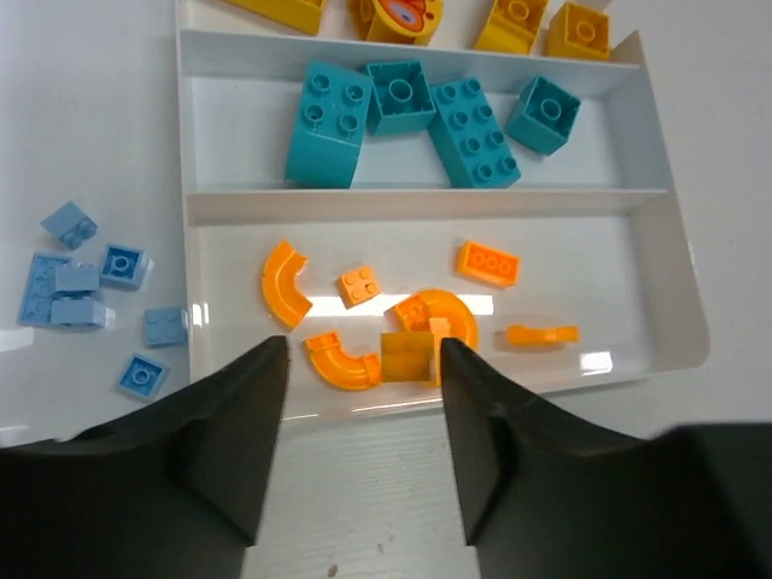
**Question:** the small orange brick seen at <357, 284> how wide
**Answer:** 1.9 cm

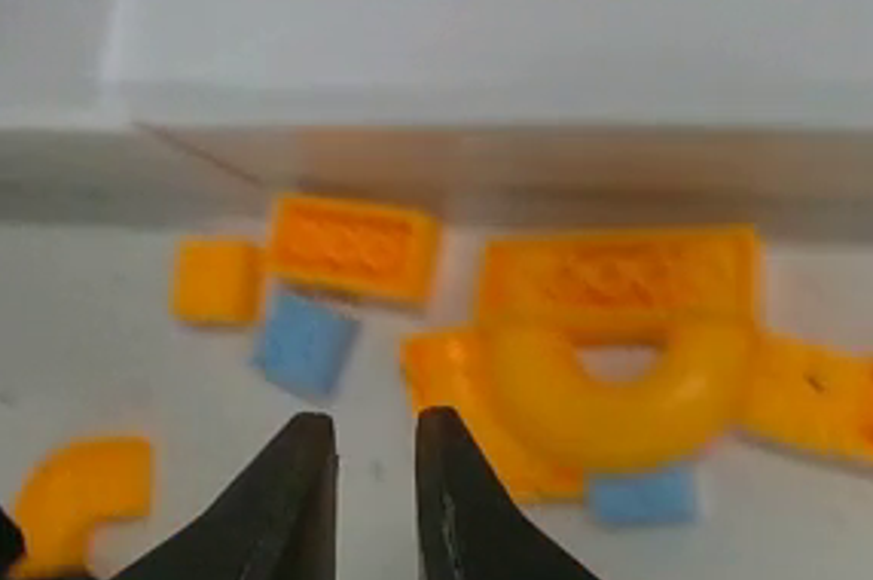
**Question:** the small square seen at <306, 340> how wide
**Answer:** 1.8 cm

